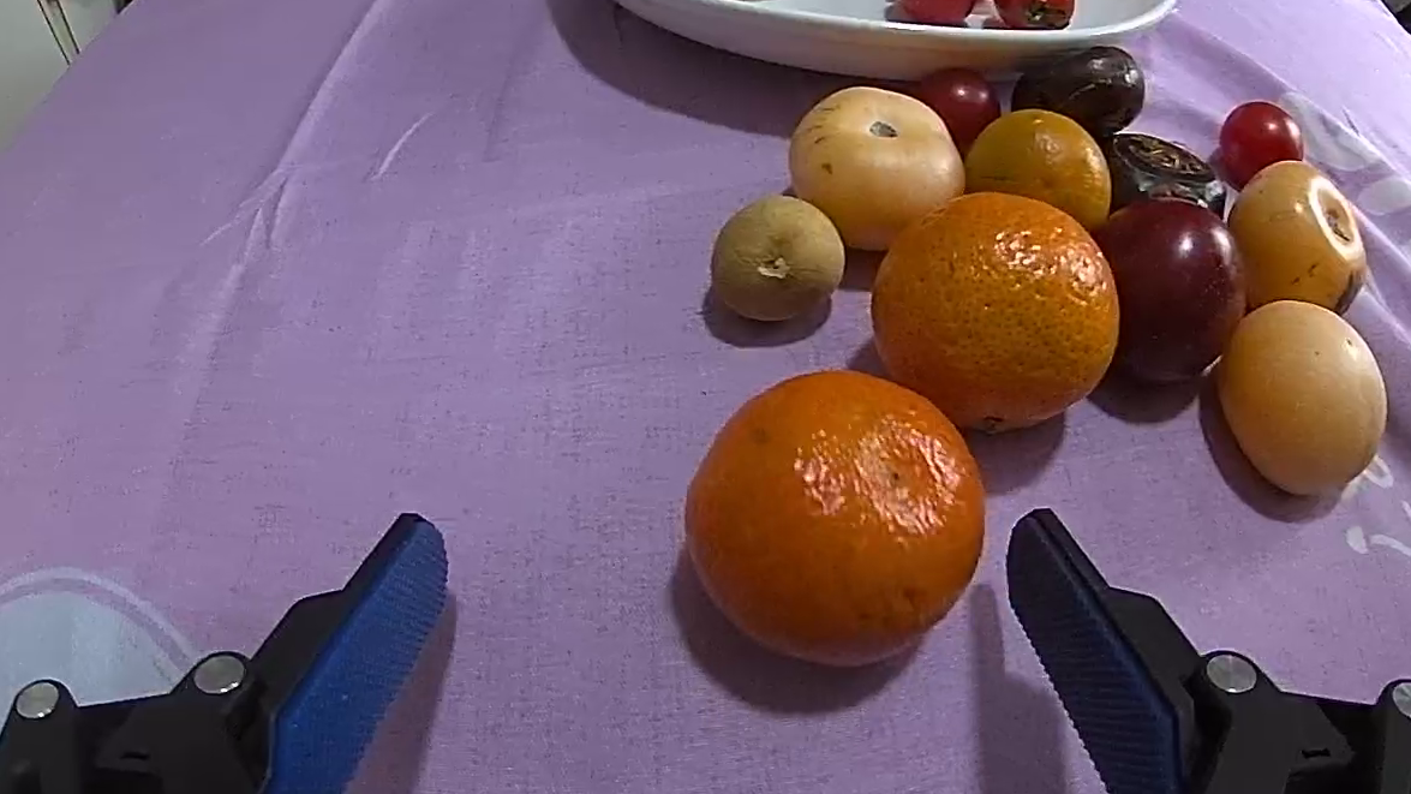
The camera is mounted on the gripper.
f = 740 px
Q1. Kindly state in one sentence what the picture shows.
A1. The picture shows an open two-fingered gripper in front of an assortment of rounded, fruit-like items on a cloth-covered surface, with a dish behind them.

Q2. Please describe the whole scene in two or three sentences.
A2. A group of rounded, fruit-like items in orange, pale yellow, tan, dark red and dark brown rests on a printed cloth. Two gripper fingers enter from the lower edge, with an orange citrus fruit between them. Part of a white dish holding small red items is visible at the top.

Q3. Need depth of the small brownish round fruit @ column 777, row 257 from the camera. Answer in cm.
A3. Looking through the camera, the small brownish round fruit @ column 777, row 257 is about 15.4 cm away.

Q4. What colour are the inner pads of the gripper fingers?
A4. The inner pads of the gripper fingers are blue.

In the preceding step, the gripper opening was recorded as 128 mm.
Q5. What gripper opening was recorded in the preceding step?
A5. The recorded gripper opening was 128 mm.

